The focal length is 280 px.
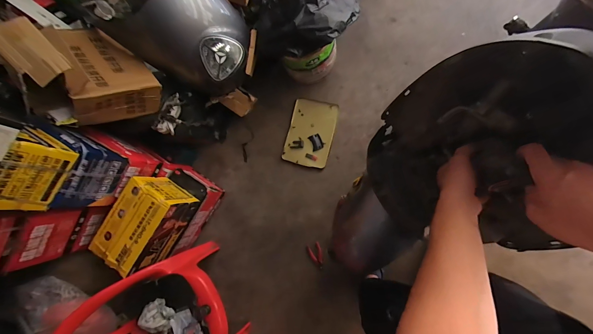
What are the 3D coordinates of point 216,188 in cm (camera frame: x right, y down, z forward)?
(-36.8, 9.7, 127.6)

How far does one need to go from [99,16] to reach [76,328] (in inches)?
43.92

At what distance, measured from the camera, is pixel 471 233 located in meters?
0.367

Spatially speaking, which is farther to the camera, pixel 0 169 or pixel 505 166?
pixel 0 169

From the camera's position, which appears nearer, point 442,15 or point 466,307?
point 466,307

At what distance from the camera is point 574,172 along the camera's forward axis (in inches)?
11.89

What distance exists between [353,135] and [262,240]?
0.655 m

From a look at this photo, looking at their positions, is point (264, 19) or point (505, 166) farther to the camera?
point (264, 19)

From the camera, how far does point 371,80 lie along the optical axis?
4.249 ft

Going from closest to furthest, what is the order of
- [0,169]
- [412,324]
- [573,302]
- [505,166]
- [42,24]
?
[412,324] → [505,166] → [0,169] → [42,24] → [573,302]

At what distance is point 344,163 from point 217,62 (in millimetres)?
690

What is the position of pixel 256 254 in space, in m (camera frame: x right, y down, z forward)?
(-0.190, 0.418, 1.332)

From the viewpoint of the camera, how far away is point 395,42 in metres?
1.276

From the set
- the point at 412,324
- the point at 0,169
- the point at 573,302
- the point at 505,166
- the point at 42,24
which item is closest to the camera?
the point at 412,324

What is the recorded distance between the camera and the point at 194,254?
1.186 meters

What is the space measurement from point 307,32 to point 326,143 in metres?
0.499

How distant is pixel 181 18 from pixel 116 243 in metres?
0.908

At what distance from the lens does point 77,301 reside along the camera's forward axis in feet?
3.436

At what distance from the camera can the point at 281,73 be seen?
1.269 m

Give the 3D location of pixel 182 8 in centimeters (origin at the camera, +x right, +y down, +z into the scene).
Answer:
(-45.3, -62.8, 110.3)

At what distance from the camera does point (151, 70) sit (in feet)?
3.491

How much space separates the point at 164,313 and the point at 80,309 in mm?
262

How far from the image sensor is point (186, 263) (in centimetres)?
113.0
